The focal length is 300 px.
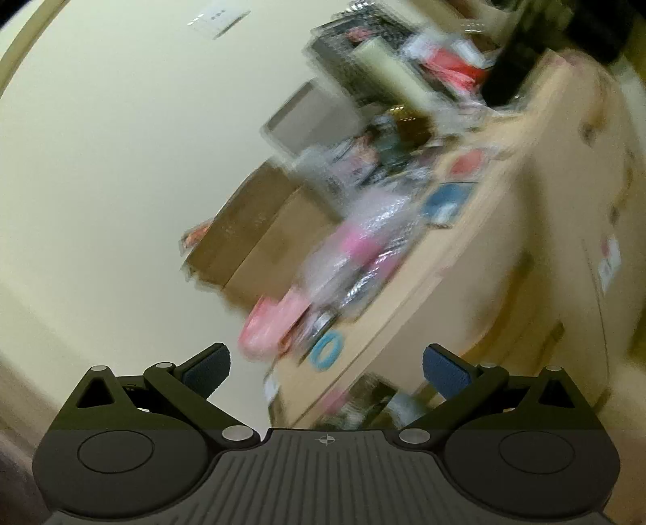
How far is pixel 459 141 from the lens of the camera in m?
0.35

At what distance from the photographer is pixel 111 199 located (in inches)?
20.17

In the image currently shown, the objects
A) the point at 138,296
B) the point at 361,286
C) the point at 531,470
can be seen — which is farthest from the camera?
the point at 138,296

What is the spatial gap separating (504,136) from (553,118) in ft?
0.25

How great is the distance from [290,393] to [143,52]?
72.4cm

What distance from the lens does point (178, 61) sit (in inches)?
17.62

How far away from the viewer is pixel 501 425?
0.06 metres

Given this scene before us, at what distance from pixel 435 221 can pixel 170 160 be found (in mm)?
523

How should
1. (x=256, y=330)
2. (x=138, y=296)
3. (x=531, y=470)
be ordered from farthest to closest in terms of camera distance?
(x=138, y=296)
(x=256, y=330)
(x=531, y=470)

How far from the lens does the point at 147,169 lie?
51.4 cm

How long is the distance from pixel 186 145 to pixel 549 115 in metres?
0.62

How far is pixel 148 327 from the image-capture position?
2.035ft

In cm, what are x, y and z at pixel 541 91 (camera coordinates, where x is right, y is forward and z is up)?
(28.6, 26.0, 24.9)

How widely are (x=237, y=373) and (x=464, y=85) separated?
0.80 metres

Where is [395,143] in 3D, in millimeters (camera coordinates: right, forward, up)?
(112, 445, 220)

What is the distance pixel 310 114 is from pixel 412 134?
0.740 feet

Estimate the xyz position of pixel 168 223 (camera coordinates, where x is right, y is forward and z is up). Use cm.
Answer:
(-33.1, 56.1, 11.7)

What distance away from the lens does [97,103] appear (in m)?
0.43

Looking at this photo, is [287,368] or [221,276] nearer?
[287,368]

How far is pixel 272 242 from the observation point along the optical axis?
466mm

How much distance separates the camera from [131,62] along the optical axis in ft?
1.37

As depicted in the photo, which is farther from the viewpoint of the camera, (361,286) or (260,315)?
(260,315)

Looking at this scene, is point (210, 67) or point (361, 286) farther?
point (210, 67)
